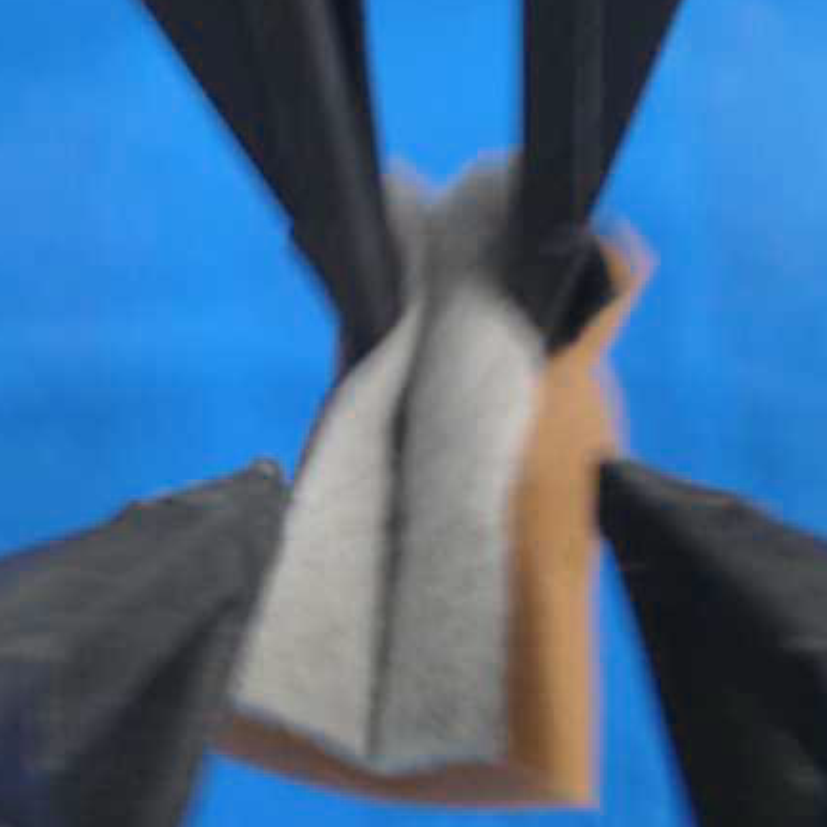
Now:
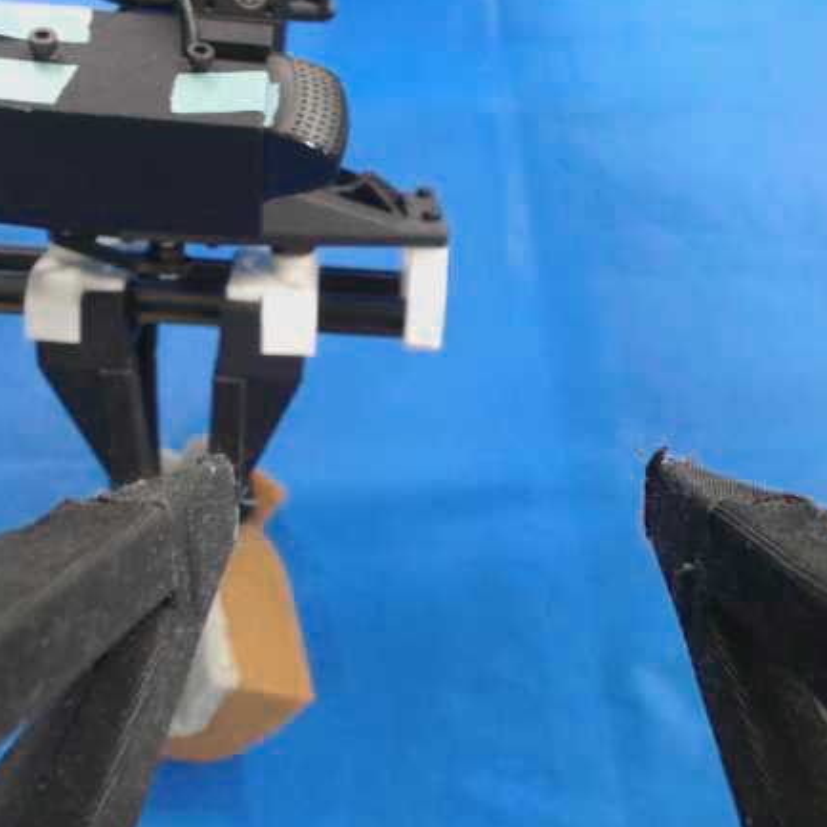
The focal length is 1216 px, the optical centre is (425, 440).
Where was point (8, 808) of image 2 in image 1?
on the gripper
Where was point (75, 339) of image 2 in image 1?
moved
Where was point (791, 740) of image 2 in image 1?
on the gripper
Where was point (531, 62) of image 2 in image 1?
out of view
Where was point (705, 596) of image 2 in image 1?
on the gripper
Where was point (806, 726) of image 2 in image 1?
on the gripper
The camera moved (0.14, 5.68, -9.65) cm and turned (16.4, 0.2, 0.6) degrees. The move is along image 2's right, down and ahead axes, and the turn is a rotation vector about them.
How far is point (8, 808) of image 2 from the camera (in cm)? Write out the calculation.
Same point in image 1: it moves with the camera, so can't triangulate
Depth by eye ~ 12.5 cm
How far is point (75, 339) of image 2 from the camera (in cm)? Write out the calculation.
Same point in image 1: it moved, so can't triangulate
Depth by eye ~ 28.5 cm
